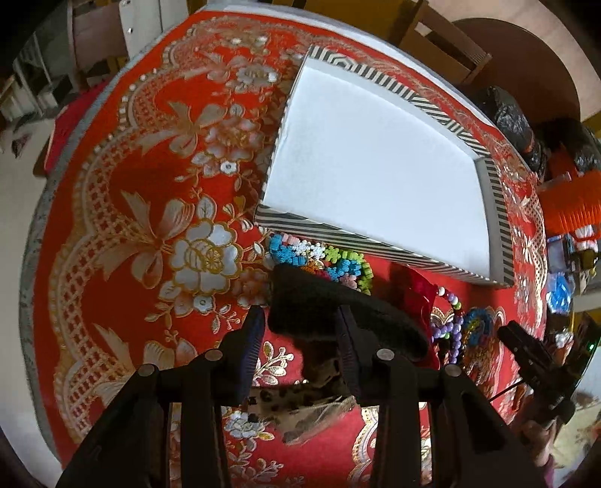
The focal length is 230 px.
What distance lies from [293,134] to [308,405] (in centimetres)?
21.6

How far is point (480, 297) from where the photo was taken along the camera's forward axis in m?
0.231

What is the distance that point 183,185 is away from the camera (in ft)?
0.506

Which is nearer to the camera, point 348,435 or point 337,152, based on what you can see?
point 348,435

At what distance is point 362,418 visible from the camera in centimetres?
15.6

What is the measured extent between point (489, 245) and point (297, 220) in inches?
11.96

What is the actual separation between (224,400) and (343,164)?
19.7 centimetres

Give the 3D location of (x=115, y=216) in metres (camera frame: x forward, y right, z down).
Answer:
(0.132, -0.142, -0.027)

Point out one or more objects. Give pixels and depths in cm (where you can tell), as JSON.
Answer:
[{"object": "black fuzzy hair band", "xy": [307, 303]}, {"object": "striped box", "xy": [338, 235], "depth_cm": 14.9}, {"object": "multicoloured flower bracelet", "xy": [319, 259]}]

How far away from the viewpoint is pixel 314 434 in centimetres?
12.0

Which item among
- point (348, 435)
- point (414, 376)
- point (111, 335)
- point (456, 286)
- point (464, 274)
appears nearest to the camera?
point (414, 376)

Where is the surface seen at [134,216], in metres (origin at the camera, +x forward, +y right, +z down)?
(0.138, -0.124, -0.026)

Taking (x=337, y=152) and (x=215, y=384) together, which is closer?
(x=215, y=384)

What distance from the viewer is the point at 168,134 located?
157mm

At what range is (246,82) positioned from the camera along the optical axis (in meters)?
0.192

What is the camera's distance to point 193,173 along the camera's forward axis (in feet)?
0.518

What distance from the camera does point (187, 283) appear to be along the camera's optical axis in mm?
142

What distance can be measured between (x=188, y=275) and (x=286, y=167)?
0.371ft
